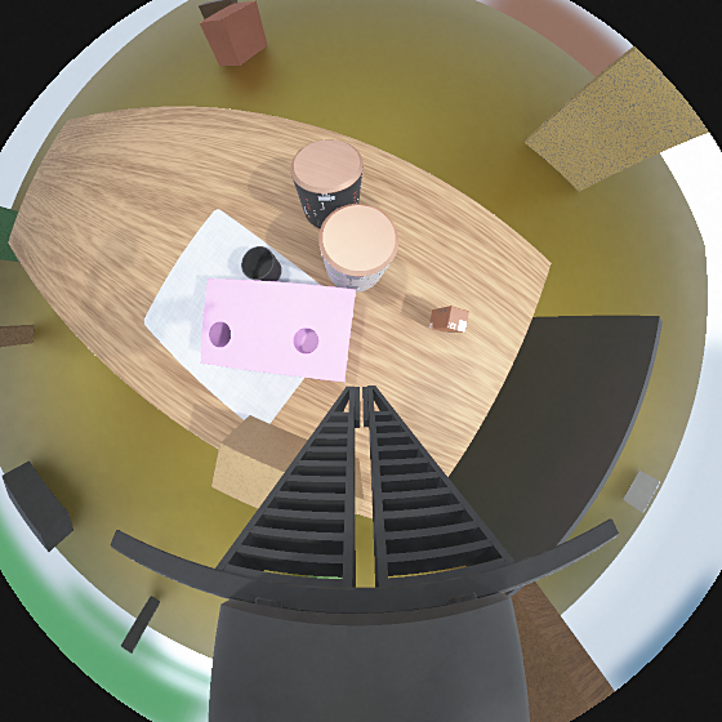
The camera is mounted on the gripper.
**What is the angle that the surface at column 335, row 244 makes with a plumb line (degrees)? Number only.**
90

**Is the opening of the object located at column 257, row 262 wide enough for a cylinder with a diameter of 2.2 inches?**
No.

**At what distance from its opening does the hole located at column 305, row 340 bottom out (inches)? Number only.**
0.9

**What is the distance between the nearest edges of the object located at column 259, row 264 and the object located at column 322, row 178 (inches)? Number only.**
2.5

